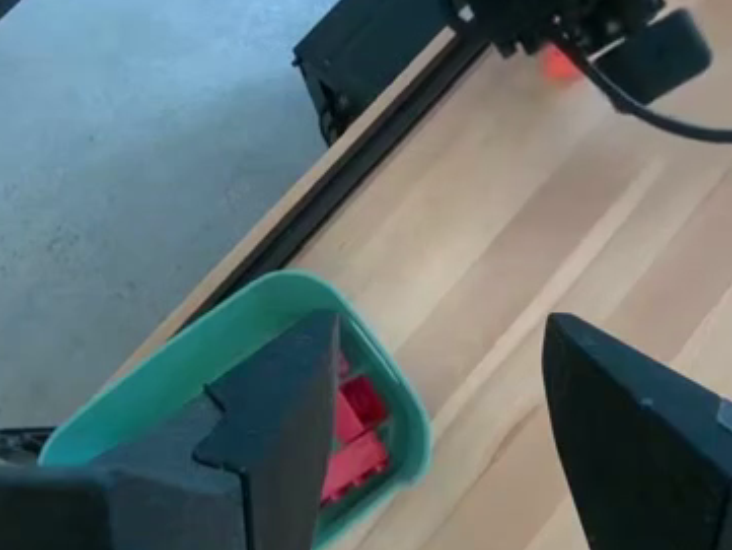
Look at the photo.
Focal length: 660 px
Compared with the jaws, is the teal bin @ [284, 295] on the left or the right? Left.
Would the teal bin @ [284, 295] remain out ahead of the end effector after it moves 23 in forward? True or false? False.
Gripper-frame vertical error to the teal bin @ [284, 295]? 4.7 in down.
